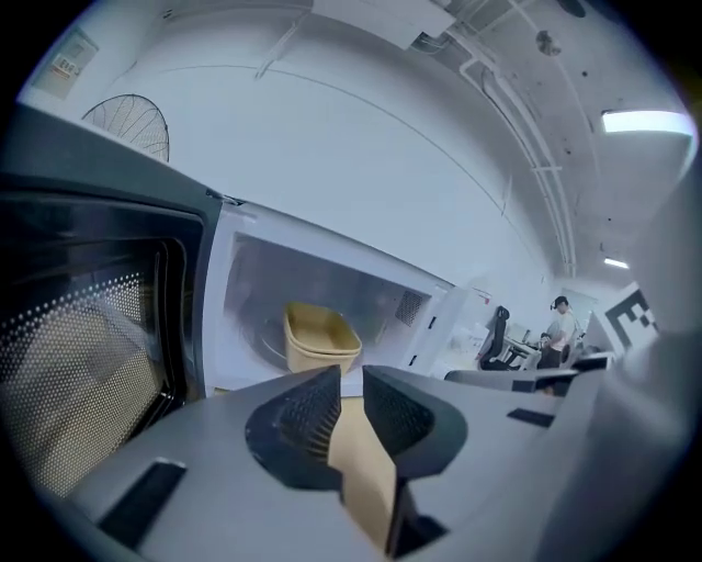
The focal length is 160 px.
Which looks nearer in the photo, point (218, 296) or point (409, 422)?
point (409, 422)

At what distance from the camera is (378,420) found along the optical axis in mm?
86

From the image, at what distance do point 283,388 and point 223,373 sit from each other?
0.615ft

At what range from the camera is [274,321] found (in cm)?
35.1

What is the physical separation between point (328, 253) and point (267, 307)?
0.29 metres

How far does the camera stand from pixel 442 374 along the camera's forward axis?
27.2 centimetres

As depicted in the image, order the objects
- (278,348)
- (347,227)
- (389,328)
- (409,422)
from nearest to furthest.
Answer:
(409,422) → (347,227) → (278,348) → (389,328)

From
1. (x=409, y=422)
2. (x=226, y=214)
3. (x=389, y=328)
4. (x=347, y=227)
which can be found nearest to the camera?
(x=409, y=422)

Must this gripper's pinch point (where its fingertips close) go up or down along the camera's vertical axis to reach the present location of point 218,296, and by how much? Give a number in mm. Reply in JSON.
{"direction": "up", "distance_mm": 38}

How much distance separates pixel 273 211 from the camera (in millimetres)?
152

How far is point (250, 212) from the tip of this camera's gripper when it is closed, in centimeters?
16.8

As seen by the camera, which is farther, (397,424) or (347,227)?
(347,227)

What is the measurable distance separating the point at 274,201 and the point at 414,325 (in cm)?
28.5

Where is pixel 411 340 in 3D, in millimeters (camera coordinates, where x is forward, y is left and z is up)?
(287, -112, -108)

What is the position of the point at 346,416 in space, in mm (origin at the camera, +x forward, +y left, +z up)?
(234, 9, -225)

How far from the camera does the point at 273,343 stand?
0.28 m

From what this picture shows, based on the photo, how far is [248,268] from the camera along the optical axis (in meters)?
0.37

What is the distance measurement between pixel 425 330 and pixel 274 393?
0.936 feet

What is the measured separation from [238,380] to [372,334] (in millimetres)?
286

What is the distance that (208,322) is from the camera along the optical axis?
147mm

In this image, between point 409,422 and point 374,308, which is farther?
point 374,308

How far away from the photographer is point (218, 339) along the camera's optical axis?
0.16 metres

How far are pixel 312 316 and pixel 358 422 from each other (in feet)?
0.75

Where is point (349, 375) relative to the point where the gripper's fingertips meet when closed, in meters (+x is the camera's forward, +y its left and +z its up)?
(0.165, 0.012, -0.115)

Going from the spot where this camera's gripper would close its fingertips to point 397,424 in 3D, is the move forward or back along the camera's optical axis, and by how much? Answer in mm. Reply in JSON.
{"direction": "back", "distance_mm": 39}

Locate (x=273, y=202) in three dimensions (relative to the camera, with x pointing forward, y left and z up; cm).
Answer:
(15.0, 7.9, 8.2)

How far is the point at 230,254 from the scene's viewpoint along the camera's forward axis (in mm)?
152
